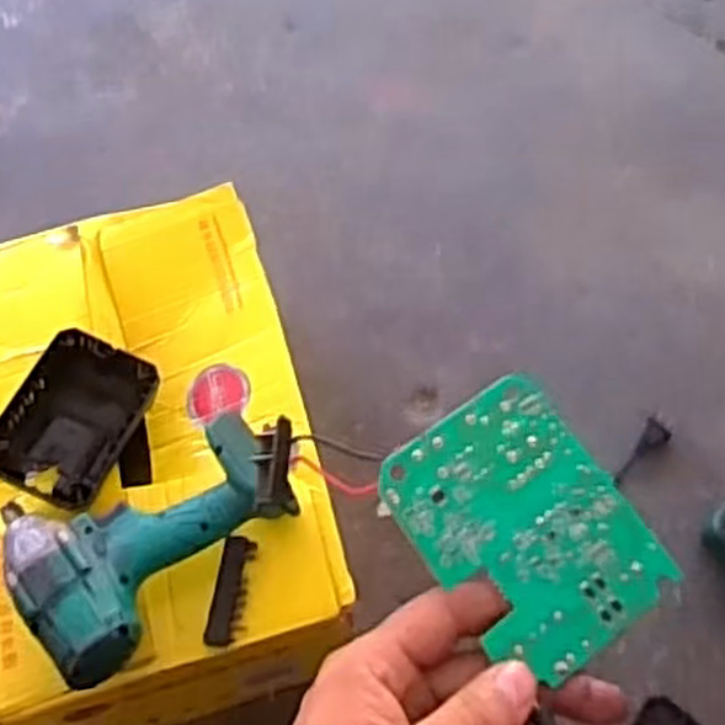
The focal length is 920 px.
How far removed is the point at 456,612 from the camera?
0.38m

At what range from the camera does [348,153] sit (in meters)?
1.12

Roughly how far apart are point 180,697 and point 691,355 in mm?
593

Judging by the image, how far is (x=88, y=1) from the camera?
1262mm

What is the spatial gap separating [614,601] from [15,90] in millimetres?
1100

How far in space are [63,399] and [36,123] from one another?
558 mm

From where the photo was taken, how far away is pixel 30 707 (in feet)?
2.29

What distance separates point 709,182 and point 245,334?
59.5cm

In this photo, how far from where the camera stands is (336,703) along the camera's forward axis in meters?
0.35

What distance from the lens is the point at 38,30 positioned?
1240 mm

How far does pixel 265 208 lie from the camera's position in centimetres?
110.1

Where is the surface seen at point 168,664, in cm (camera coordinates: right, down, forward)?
(-13.7, 20.3, 70.8)

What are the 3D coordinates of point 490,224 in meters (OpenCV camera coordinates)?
(0.151, -0.167, 1.076)

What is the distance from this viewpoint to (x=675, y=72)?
3.774ft

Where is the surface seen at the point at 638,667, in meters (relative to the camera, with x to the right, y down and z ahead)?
(0.241, 0.255, 0.880)

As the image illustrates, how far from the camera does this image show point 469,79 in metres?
1.16

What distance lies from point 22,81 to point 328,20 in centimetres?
42.8

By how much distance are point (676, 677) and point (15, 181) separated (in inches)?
36.12
